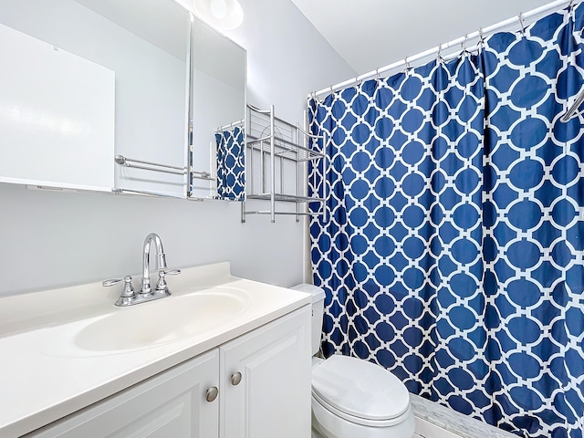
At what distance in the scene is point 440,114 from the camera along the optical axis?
1349 millimetres

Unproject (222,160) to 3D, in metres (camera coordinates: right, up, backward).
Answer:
(-0.33, 0.27, -1.20)

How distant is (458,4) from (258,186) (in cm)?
175

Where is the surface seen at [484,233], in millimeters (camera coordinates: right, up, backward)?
(945, -70, -1264)

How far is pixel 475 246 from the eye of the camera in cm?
126

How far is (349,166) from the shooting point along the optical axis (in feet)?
5.46

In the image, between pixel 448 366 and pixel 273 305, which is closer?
pixel 273 305

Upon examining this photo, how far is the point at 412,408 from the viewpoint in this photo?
1.38 metres

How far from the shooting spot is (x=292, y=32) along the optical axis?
1681 millimetres

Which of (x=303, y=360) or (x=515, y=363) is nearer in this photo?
(x=303, y=360)

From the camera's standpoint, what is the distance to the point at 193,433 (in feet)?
1.92

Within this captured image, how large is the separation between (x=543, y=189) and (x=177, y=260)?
1610 mm

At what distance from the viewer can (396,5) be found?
1669mm

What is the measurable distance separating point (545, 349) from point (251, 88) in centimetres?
188

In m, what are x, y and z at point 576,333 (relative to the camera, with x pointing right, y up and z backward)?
(1.17, -0.47, -1.06)

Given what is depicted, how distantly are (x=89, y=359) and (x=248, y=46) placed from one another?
151 centimetres

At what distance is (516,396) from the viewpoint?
1.20 m

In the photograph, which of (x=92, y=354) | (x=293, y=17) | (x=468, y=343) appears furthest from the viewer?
(x=293, y=17)

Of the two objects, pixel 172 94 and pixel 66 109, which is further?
pixel 172 94

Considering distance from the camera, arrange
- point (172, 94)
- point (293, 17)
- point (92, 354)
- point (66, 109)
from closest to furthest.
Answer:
point (92, 354), point (66, 109), point (172, 94), point (293, 17)

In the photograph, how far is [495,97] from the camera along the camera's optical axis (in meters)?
1.21

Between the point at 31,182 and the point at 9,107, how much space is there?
0.20 metres

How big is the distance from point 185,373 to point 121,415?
0.12 metres
